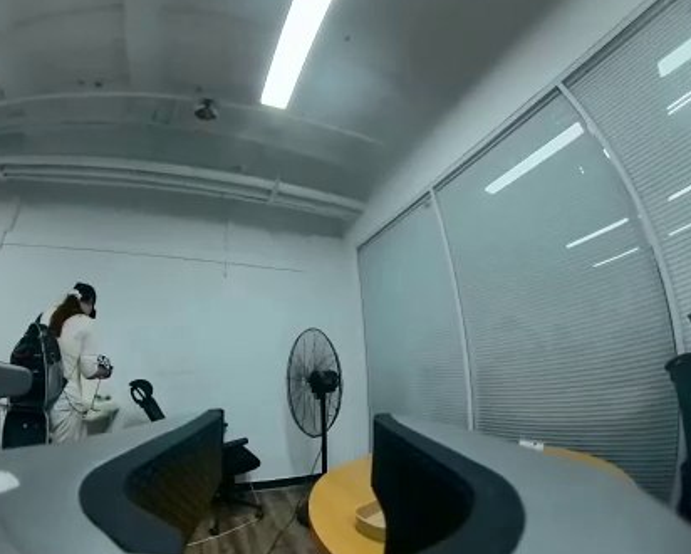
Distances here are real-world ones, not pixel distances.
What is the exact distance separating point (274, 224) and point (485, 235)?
193.3 cm

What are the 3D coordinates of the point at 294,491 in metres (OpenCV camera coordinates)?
(-0.362, 1.791, 1.696)

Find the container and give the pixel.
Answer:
(368, 519)

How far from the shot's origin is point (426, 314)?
1730 millimetres

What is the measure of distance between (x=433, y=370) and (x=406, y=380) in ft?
0.88

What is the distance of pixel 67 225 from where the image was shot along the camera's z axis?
4.931ft

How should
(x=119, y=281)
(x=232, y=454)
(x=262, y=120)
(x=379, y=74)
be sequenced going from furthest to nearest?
(x=262, y=120), (x=379, y=74), (x=119, y=281), (x=232, y=454)

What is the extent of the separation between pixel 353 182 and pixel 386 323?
1.58 meters

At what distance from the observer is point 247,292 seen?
216.9 centimetres

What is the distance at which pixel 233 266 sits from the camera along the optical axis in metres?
2.19

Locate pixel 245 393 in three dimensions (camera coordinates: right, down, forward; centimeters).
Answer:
(-80.5, 97.1, 186.8)

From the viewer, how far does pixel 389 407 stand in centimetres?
188.6

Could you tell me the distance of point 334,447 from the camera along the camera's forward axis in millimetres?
2054

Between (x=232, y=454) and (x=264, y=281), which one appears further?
(x=264, y=281)

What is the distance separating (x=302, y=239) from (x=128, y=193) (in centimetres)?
185.2

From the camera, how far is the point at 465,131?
1521 mm

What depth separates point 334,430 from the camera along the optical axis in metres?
2.10

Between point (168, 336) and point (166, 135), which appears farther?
point (166, 135)
